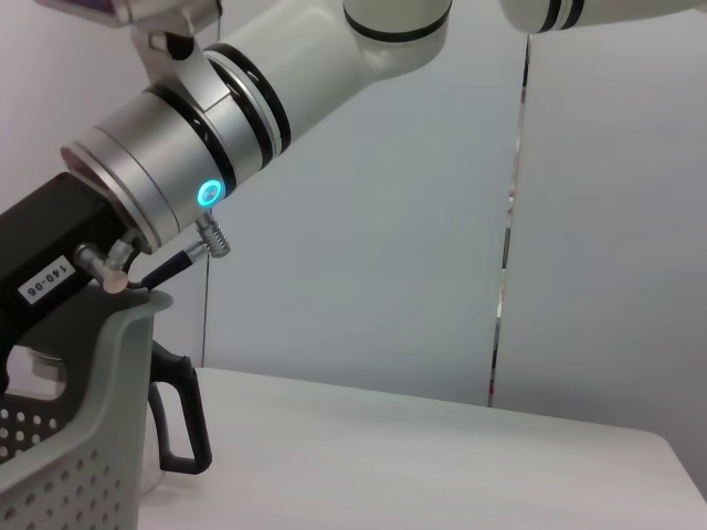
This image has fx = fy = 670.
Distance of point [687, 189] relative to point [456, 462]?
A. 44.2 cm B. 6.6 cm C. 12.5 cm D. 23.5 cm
A
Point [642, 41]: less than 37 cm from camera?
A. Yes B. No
B
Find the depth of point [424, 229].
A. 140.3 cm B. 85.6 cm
B
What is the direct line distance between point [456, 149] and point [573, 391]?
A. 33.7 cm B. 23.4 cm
A
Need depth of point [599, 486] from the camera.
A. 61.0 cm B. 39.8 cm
A
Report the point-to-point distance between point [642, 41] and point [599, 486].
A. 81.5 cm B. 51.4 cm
B
